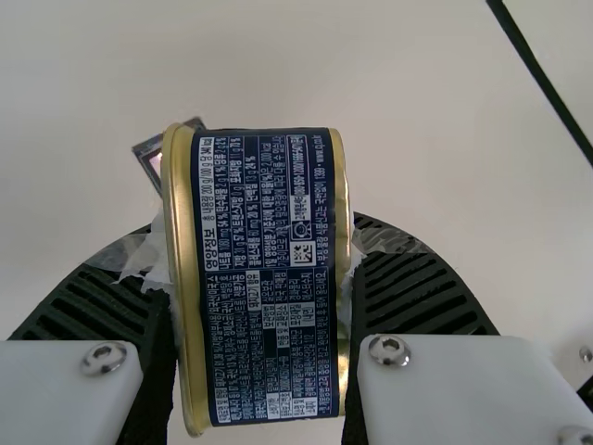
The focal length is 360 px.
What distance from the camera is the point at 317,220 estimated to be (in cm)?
9.6

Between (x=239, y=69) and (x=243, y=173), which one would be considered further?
(x=239, y=69)

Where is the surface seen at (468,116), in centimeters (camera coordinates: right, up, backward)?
(18.4, 10.7, -38.5)

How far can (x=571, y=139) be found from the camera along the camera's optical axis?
41.6 centimetres

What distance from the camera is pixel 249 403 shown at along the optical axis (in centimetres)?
10.1

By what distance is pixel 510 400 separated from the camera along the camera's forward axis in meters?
0.059

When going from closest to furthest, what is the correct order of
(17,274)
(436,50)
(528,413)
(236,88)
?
(528,413) < (17,274) < (236,88) < (436,50)

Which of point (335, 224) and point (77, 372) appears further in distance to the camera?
point (335, 224)

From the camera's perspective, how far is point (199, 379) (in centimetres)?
9.8

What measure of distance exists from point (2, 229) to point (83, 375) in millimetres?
278

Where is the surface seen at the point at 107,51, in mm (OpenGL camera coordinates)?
(-163, 142, -308)

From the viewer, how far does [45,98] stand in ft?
0.956

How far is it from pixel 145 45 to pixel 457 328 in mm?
341

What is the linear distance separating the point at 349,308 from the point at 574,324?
422 millimetres

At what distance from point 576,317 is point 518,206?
14.0cm

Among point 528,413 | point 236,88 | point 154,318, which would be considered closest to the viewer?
point 528,413

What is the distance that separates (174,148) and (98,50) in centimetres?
28.2

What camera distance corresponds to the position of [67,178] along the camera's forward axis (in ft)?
0.940

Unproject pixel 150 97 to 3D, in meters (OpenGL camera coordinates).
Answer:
(-0.127, 0.103, -0.311)

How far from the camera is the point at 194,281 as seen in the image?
9.5 cm

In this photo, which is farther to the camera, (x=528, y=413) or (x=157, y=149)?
(x=157, y=149)

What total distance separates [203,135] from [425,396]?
0.079m

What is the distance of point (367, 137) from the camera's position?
1.162ft
